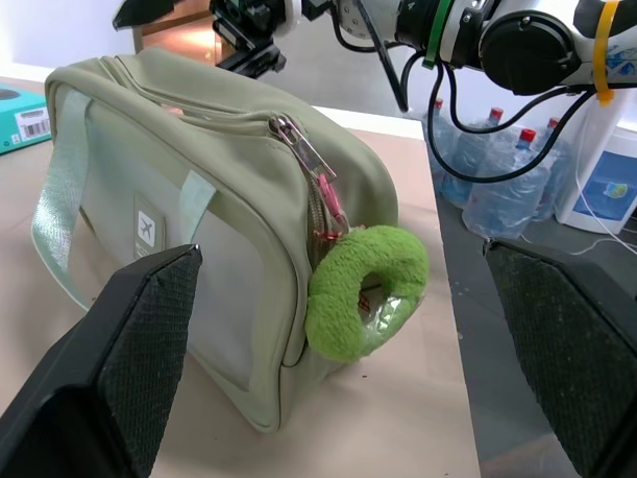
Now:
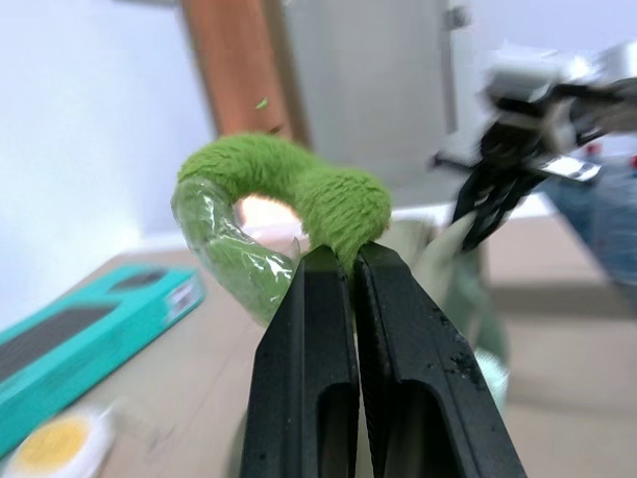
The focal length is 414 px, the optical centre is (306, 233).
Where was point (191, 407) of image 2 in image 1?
[7, 222]
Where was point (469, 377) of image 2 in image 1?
on the gripper
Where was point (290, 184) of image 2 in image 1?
moved
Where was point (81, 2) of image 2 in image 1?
out of view
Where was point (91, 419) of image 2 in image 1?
out of view
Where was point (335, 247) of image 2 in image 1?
moved
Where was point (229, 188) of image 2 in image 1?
moved
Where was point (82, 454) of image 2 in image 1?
out of view
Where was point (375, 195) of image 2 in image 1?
moved
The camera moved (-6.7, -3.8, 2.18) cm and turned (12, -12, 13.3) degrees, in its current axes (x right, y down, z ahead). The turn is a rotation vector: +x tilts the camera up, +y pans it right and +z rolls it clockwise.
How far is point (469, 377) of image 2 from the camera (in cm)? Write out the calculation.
In image 1: it moves with the camera, so can't triangulate
Estimated depth ~ 6.0 cm
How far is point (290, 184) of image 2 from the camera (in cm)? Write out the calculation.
In image 1: it moved, so can't triangulate
Estimated depth ~ 11.8 cm
